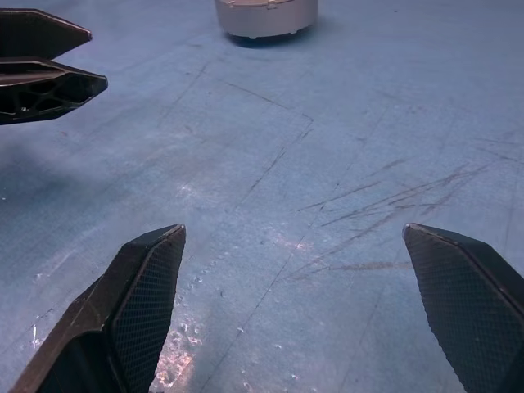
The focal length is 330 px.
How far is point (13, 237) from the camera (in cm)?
16.0
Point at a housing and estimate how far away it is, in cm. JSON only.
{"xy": [267, 16], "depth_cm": 27.0}
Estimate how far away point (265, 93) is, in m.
0.235
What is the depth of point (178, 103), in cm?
23.7
